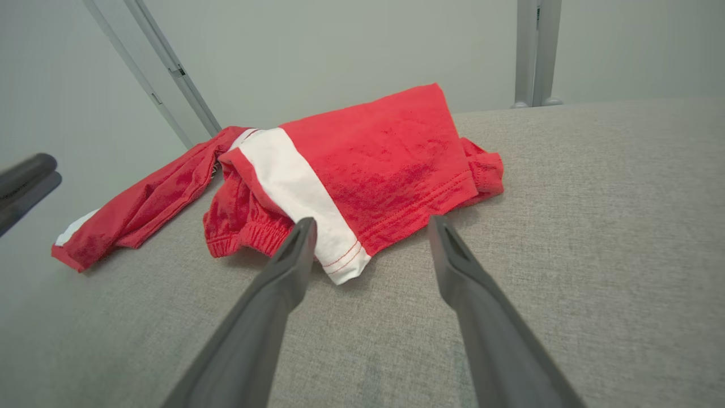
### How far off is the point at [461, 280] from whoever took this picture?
0.079 m

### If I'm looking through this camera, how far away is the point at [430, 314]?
0.166 m

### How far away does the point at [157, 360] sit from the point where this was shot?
0.208 m

